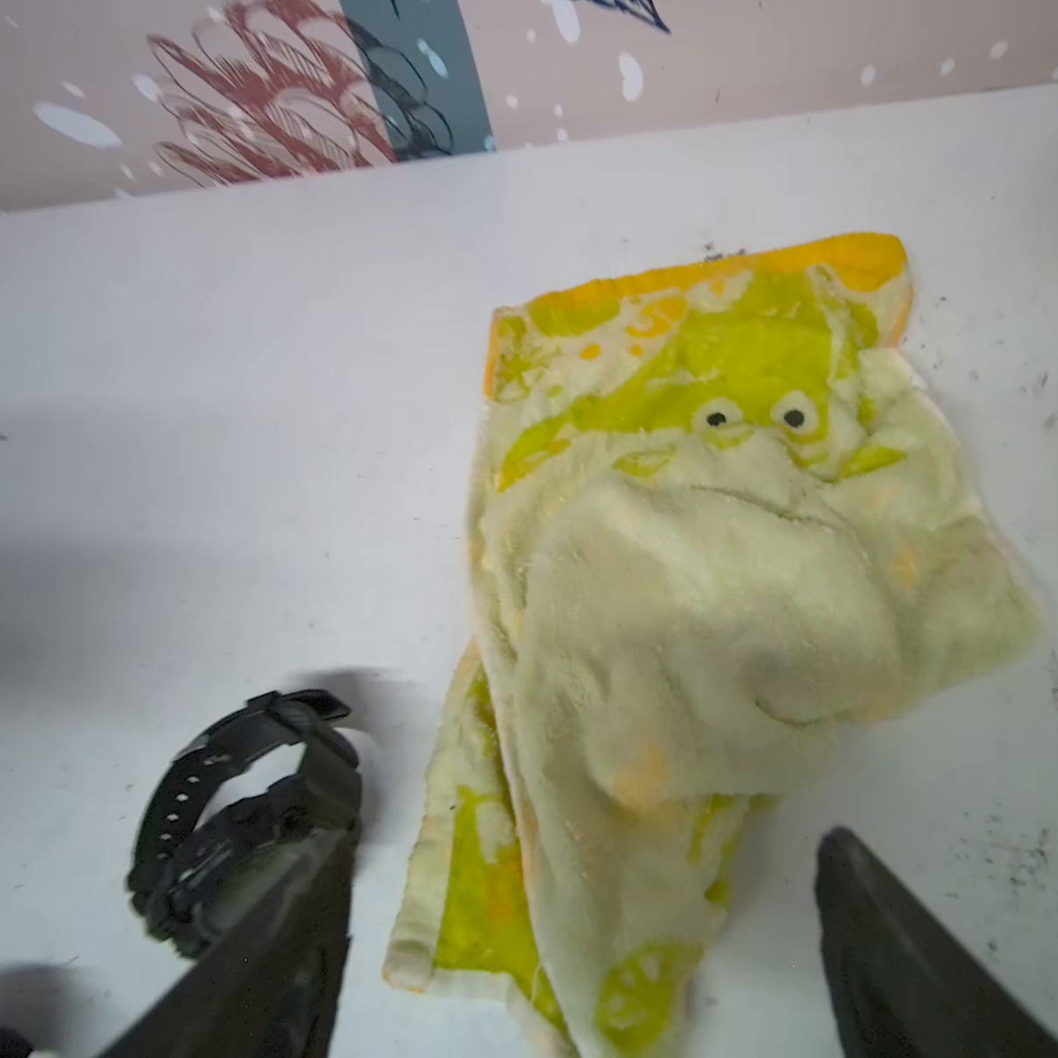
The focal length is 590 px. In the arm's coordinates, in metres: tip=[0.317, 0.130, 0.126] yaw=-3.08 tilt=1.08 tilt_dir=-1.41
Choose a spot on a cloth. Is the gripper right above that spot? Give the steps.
Cloth: at (745, 570)
Spot straight below the gripper: (650, 908)
Offset right in the picture: about 0.041 m
Offset up in the picture: about 0.101 m
Picture right, in the arm's axes = (cos(yaw), sin(yaw)) = (cos(-3.08), sin(-3.08)) = (-0.998, -0.062)
Picture up, in the arm's axes = (-sin(yaw), cos(yaw)) = (0.062, -0.998)
Move = offset right * picture right + offset up * picture up = 0.041 * (-0.998, -0.062) + 0.101 * (0.062, -0.998) = (-0.035, -0.103) m
New position = tip + move = (0.317, 0.130) + (-0.035, -0.103) = (0.282, 0.027) m
Distance to move = sqrt((-0.035)^2 + (-0.103)^2) = 0.109 m
Lined up (within 0.02 m)? 0.109 >= 0.02, so no
